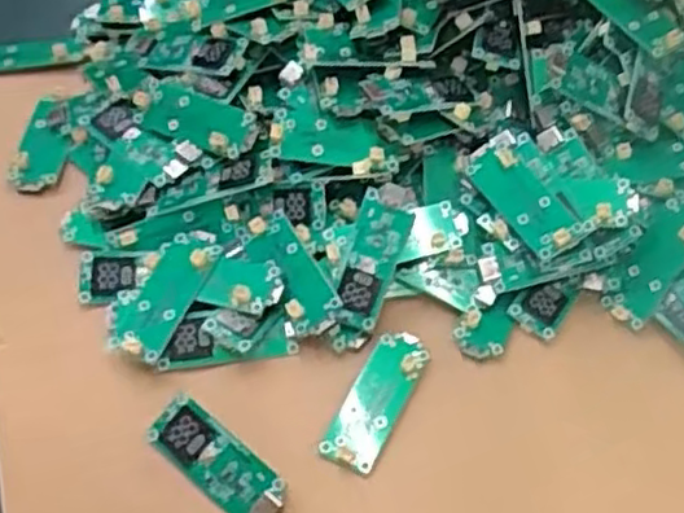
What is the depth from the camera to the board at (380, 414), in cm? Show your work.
Edge pixels: (409, 334), (339, 466)
True span across the view ≈ 5.1 cm
Apparent span = √((409 − 339)² + (466 − 334)²) = 149 px
Focal length ≈ 860 px
Distance from the camera = focal length × true span ÷ apparent span = 860 × 5.1 ÷ 149 = 29.4 cm
